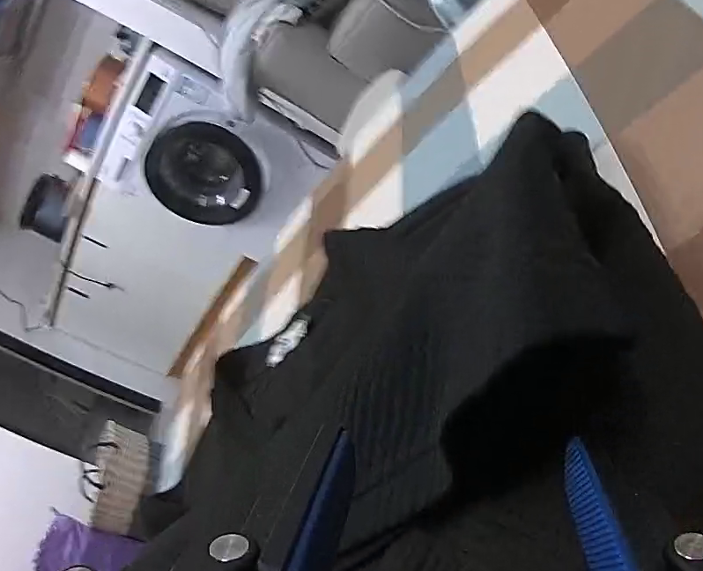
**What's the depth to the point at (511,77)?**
0.29 meters

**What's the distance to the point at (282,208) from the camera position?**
2.56 meters

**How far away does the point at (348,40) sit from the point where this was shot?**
1.78 meters

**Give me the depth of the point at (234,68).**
1.85 meters

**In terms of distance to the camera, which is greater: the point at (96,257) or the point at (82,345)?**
the point at (82,345)

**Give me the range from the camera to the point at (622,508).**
0.08 meters

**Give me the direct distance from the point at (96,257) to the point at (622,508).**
3.23 meters

